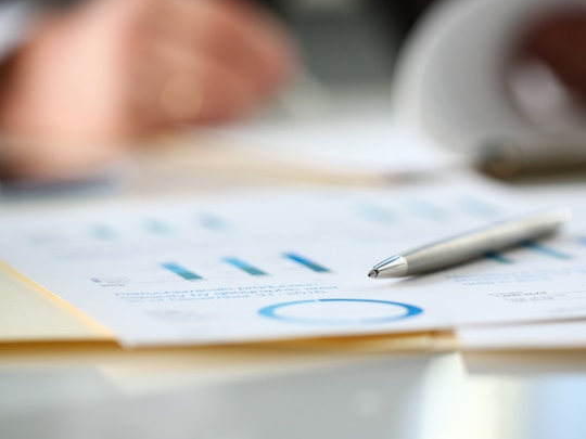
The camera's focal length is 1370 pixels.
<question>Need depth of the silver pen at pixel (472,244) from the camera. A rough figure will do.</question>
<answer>504 mm</answer>
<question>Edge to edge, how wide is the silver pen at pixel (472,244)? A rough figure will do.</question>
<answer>9 mm</answer>
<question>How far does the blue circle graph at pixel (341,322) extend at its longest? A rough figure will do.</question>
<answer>52 mm</answer>
